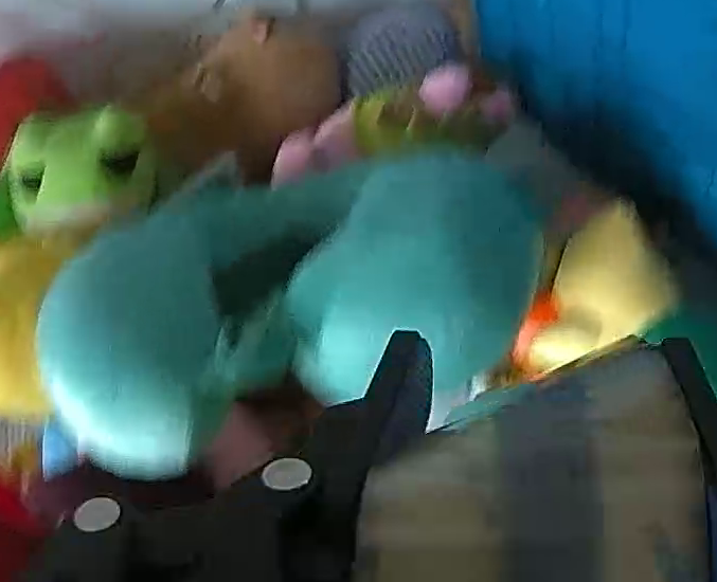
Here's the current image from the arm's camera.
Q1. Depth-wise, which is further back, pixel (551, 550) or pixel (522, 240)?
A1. pixel (522, 240)

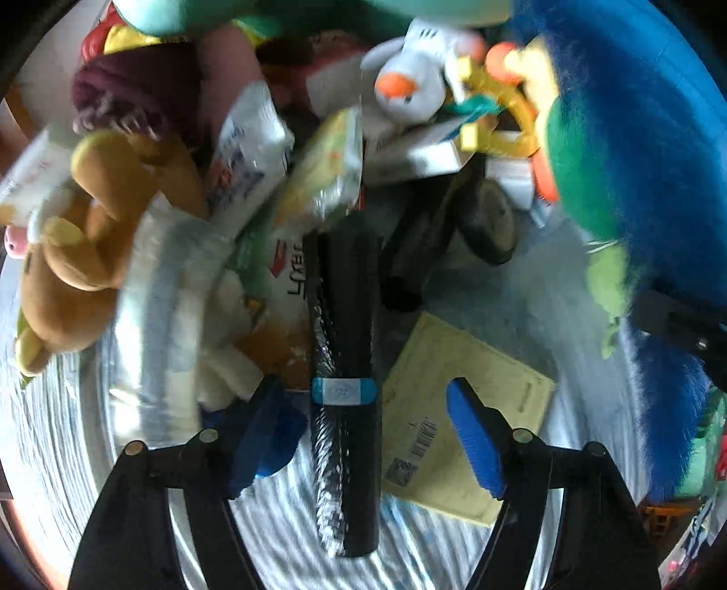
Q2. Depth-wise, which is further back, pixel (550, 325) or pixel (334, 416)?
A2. pixel (550, 325)

